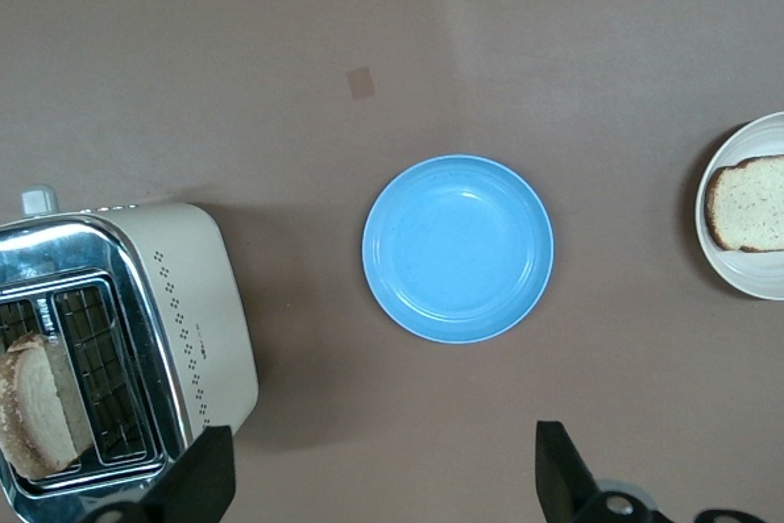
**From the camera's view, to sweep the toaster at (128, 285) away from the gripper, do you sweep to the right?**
no

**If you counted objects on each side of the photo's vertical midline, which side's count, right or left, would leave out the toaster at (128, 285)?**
right

